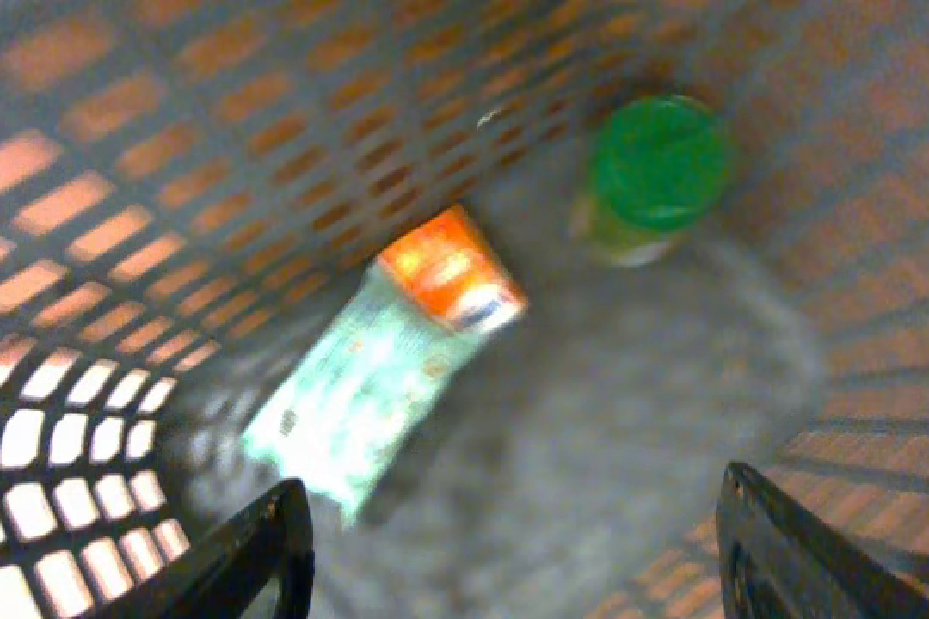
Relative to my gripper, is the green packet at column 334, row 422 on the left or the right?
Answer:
left
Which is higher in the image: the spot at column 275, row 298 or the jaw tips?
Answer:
the spot at column 275, row 298
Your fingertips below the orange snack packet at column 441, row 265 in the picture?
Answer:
yes
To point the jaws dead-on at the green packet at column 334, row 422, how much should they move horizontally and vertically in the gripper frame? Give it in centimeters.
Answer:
8.9cm to the left, 11.1cm down
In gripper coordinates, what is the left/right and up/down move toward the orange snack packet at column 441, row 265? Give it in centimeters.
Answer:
3.5cm to the left, 4.6cm down
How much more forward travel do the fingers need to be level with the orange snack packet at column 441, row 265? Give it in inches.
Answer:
~9.0in
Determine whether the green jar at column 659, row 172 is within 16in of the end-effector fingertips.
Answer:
yes
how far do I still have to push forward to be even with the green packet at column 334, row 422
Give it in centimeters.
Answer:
~16.9cm
